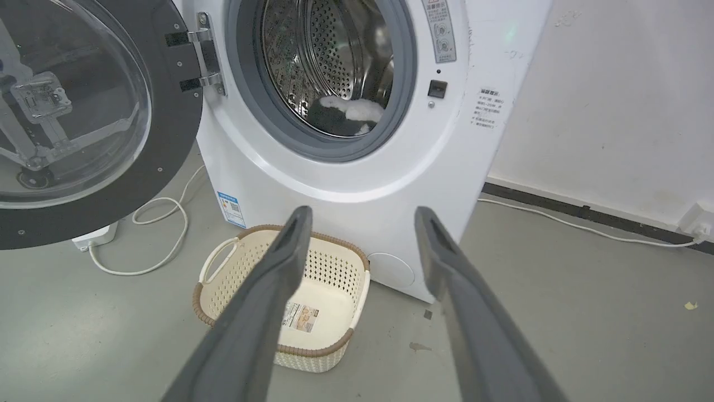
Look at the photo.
distance from camera to the wall at [613, 111]? A rough figure will do. Reply in plain English. Answer: It's roughly 696 millimetres from the lens.
Depth of the spot at pixel [464, 141] from the viewer? A rough figure will do. Reply in plain English. Answer: The depth is 372 millimetres.
Depth reading at the spot at pixel [428, 360]? A rough figure will do. Reply in plain English. Answer: It's roughly 546 millimetres from the lens.
